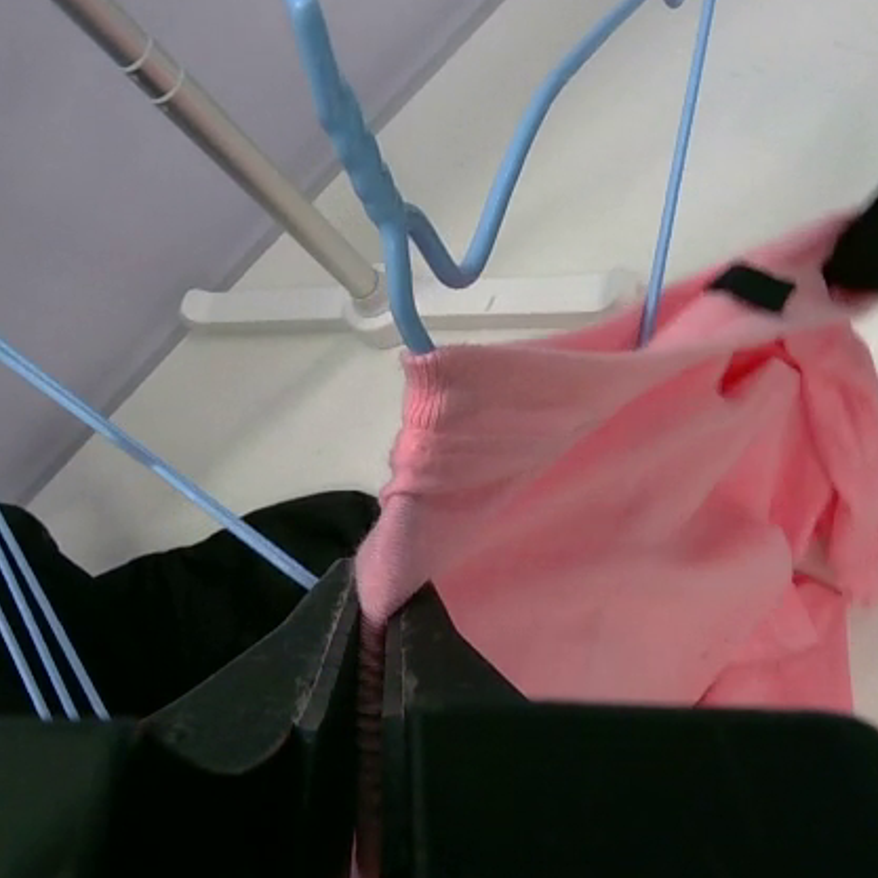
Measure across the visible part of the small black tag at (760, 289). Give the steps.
Real size: about 1.9 cm
Endpoints: (721, 275), (787, 299)
Size in the image = sqrt((787 - 721)^2 + (299 - 275)^2) = 70 px
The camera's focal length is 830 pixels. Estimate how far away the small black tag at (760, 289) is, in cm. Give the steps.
Depth = focal length * real size / size in the image = 830 * 1.9 / 70 = 22.5 cm
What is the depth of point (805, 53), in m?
0.553
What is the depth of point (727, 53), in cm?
57.8
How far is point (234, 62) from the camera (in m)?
0.614
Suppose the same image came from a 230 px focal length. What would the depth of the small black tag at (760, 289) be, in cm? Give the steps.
Depth = focal length * real size / size in the image = 230 * 1.9 / 70 = 6.2 cm
